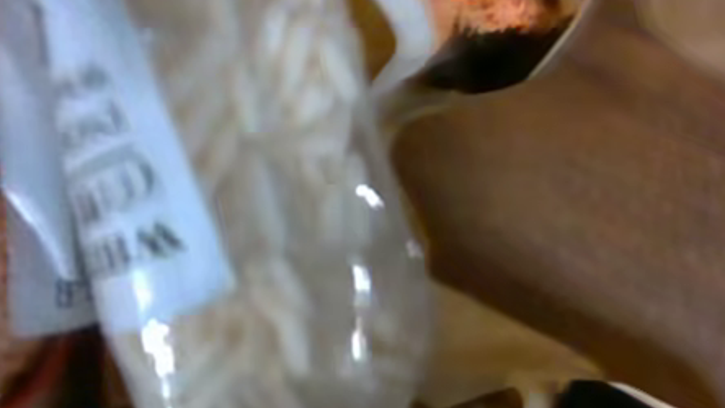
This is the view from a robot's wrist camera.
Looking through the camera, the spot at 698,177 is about 4.5 in away.
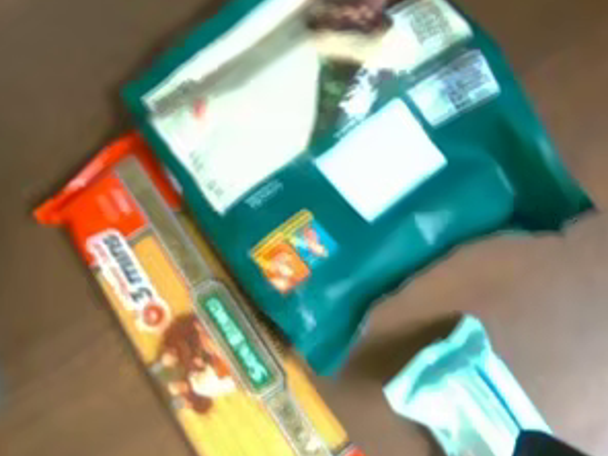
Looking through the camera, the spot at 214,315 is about 16.4 in away.
